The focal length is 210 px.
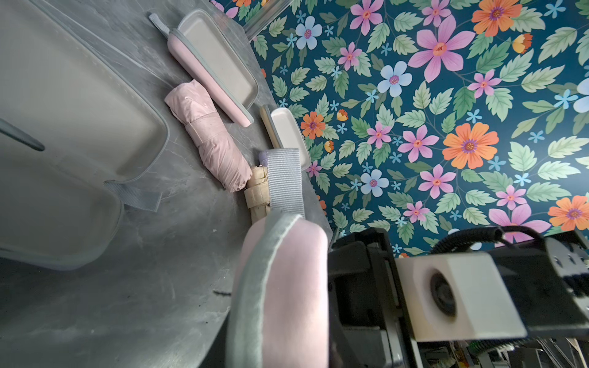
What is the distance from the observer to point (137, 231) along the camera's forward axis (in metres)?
0.211

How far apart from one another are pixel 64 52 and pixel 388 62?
0.694m

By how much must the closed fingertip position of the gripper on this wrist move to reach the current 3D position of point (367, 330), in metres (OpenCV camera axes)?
(0.054, 0.038, 0.038)

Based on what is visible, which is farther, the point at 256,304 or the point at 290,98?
the point at 290,98

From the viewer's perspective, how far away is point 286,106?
29.77 inches

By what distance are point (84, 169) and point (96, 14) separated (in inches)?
7.96

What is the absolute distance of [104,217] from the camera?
19.1cm

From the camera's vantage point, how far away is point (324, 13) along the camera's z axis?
25.03 inches

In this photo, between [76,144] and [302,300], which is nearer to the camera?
[302,300]

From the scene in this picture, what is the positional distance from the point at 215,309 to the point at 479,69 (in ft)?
2.559

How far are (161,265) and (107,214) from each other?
7.0 cm

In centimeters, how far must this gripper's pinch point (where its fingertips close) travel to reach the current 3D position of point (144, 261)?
18.2

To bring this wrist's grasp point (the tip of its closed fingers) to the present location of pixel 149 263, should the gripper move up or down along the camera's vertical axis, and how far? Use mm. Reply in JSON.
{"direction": "down", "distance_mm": 24}

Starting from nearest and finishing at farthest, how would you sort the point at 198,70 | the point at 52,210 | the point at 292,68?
the point at 52,210, the point at 198,70, the point at 292,68

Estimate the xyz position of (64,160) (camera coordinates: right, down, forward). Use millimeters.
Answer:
(-194, -21, 180)

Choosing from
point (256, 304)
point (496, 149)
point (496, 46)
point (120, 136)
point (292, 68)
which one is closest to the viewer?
point (256, 304)

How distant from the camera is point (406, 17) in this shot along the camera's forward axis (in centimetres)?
56.4

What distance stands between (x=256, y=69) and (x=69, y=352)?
2.232 ft

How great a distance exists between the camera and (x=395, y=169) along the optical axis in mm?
665

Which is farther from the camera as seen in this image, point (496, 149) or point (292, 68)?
point (292, 68)

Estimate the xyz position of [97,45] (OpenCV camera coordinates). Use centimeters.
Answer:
(-22.0, -15.5, 24.2)

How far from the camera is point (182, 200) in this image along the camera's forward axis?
26.9 cm

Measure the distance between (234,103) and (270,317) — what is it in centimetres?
35.5

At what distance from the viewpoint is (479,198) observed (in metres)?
0.597

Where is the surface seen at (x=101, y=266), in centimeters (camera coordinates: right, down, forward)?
(-15.9, 6.6, 17.8)

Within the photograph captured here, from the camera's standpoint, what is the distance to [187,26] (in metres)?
0.360

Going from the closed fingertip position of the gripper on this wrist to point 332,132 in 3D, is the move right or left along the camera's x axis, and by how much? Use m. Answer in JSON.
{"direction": "right", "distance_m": 0.166}
